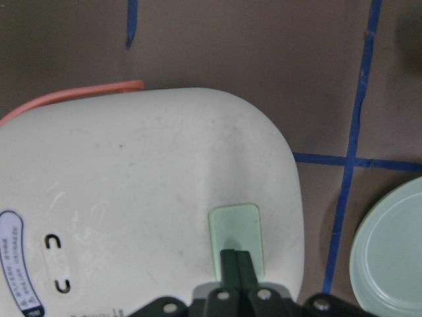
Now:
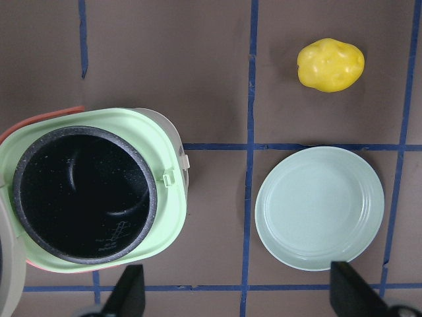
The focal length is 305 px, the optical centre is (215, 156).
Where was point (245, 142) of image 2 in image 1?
[344, 155]
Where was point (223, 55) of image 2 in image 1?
[329, 30]
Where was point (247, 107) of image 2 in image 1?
[353, 106]
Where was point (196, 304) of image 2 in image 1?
out of view
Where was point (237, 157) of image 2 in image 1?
[330, 175]
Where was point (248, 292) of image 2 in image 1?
out of view
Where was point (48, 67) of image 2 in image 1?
[80, 28]
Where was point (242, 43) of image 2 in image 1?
[358, 14]
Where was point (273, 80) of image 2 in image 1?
[395, 71]
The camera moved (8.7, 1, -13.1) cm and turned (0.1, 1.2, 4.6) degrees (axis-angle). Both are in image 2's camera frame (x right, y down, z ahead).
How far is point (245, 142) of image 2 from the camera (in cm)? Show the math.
Same point in image 1: (344, 155)
Lens distortion: small
Corrected for the turn = (344, 155) rotated by (-0.1, -1.2, -4.6) degrees = (336, 146)
Parallax in x = 336 − 245 = 91 px
Pixels from centre = 336 − 215 = 121 px
Depth = (focal length × move right − pixels from centre × move ahead) / parallax = (305 × 8.7 − 121 × (-13.1)) / 91 = (2653.5 − (-1585.1)) / 91 = 4238.6 / 91 = 46.6 cm
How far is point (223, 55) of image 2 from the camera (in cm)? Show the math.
Same point in image 1: (329, 30)
Lens distortion: small
Corrected for the turn = (329, 30) rotated by (-0.1, -1.2, -4.6) degrees = (311, 23)
Parallax in x = 311 − 223 = 88 px
Pixels from centre = 311 − 215 = 96 px
Depth = (focal length × move right − pixels from centre × move ahead) / parallax = (305 × 8.7 − 96 × (-13.1)) / 88 = (2653.5 − (-1257.6)) / 88 = 3911.1 / 88 = 44.4 cm
